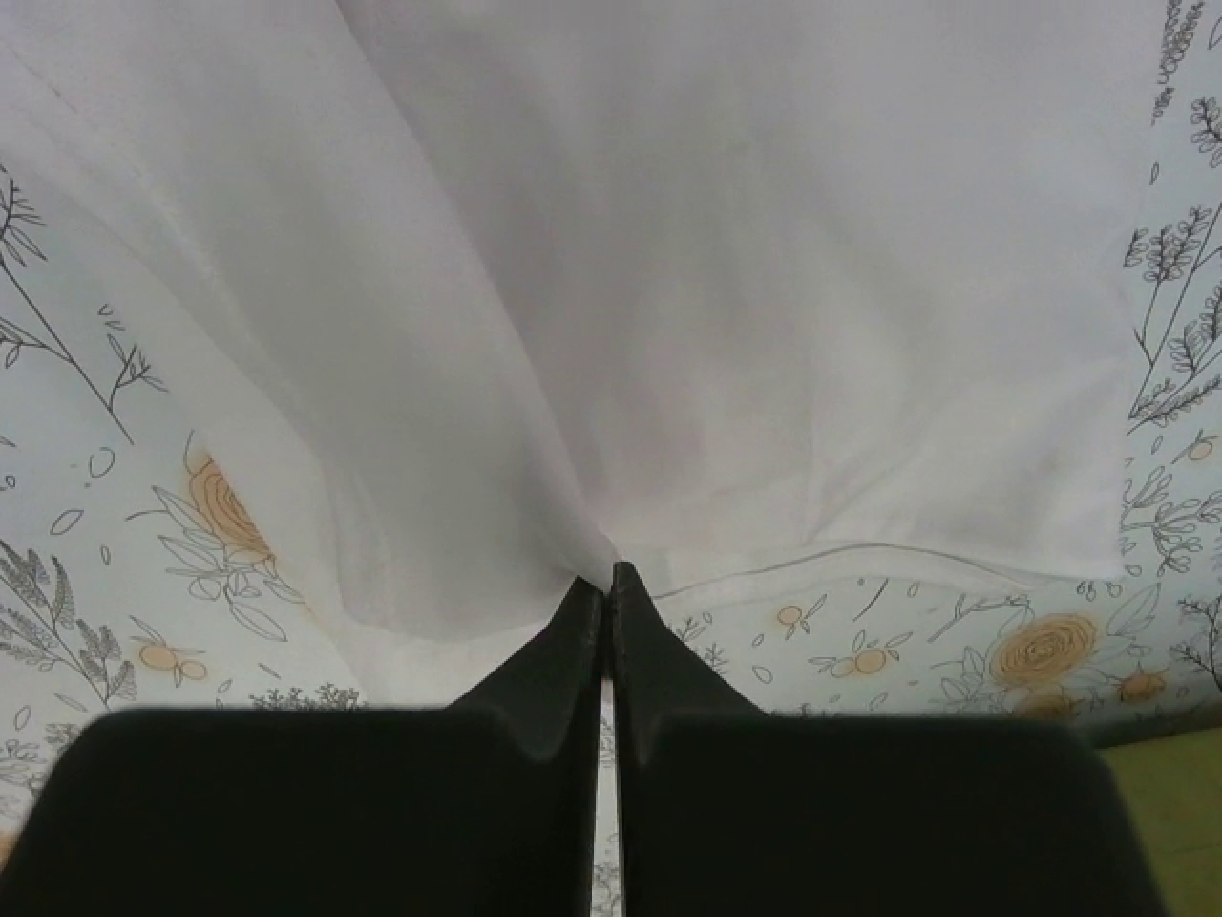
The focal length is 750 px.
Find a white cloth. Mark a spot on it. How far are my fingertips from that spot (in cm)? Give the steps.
Where the fingertips would meet: at (604, 563), depth ≈ 14.9 cm
White cloth: at (510, 287), depth ≈ 17.6 cm
Ahead = object depth − fingertip depth = 17.6 − 14.9 = 2.7 cm
Right of the fingertips ≈ -2.2 cm
Down from the fingertips ≈ -6.1 cm
Total distance = √(ahead² + right² + down²) = √(2.7² + (-2.2)² + (-6.1)²) = 7.0 cm
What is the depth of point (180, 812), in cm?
3.1
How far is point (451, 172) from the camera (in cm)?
16.0
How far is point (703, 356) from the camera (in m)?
0.19
